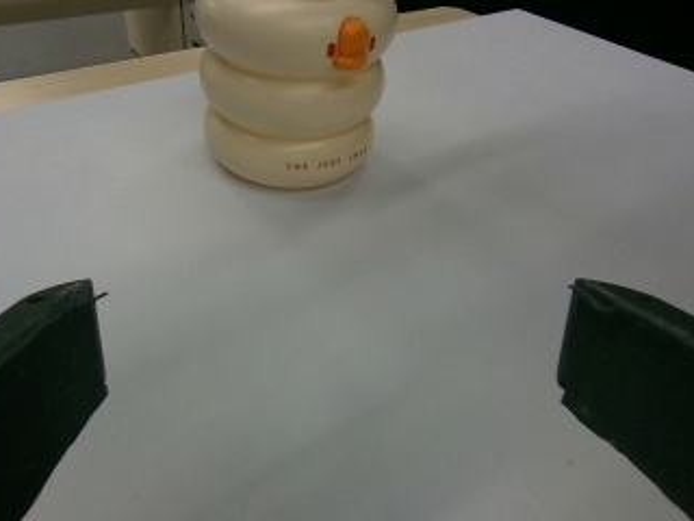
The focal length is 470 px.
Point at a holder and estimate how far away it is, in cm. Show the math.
Location: (293, 98)
Edge pixels: (204, 94), (380, 94)
Span in pixels = 380 − 204 = 176 px
True span ≈ 9.4 cm
Distance = focal length × true span ÷ span in pixels = 470 × 9.4 ÷ 176 = 25.1 cm
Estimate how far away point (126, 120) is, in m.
0.32
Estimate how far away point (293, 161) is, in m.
0.25
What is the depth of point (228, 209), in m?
0.26
